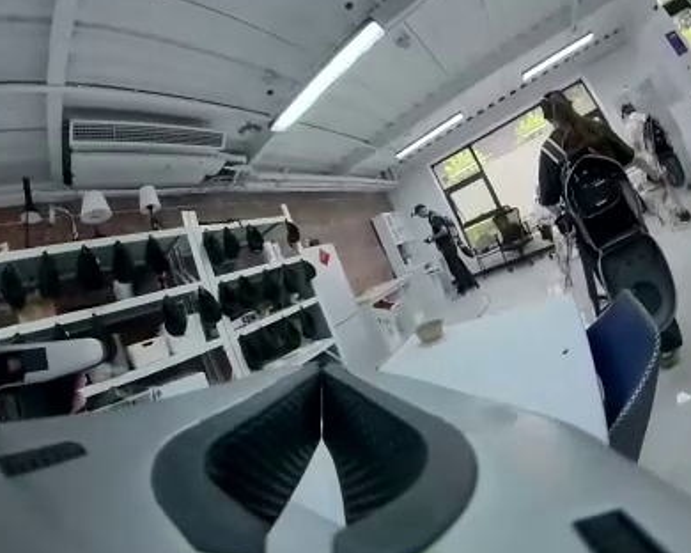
**So is the small bowl seen at x=429, y=328 further from the camera than 0.52 m, would you say? (yes/no)**
yes

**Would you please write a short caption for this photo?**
A gripper's view of a bright workshop with shelves of dark objects and people wearing backpack-like gear.

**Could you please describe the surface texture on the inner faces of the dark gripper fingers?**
Ridged, with repeated grooves

**the surface at x=378, y=61 or the surface at x=477, y=300 nearer to camera**
the surface at x=378, y=61

**How far away does the surface at x=429, y=186 sit from the point where this was shot?**
approx. 5.14 m

**The surface at x=450, y=171 is how far from the camera?**
approx. 4.98 m

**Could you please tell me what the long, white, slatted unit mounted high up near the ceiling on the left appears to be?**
It appears to be an air conditioning unit.

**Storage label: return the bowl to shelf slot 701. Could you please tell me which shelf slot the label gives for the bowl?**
The label says the bowl should go to shelf slot 701.

